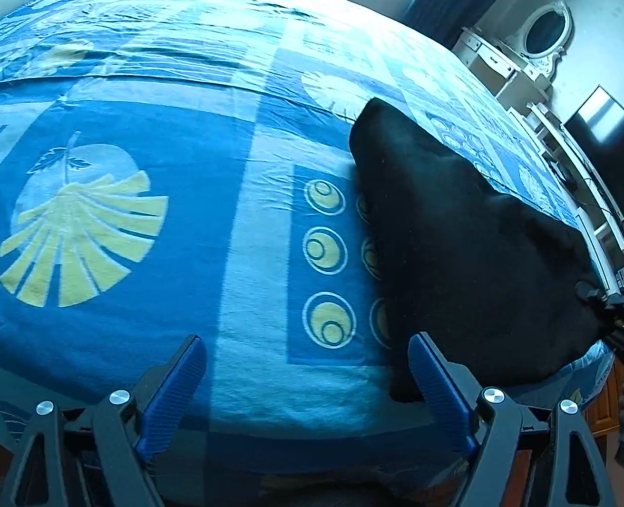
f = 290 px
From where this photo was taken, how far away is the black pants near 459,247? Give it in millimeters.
181 millimeters

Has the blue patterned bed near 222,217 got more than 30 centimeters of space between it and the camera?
no

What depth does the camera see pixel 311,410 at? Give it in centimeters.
14 centimeters

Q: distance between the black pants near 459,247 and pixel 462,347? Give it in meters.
0.07 meters

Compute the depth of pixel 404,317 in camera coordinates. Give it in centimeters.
17 centimeters

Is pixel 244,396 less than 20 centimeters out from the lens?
yes

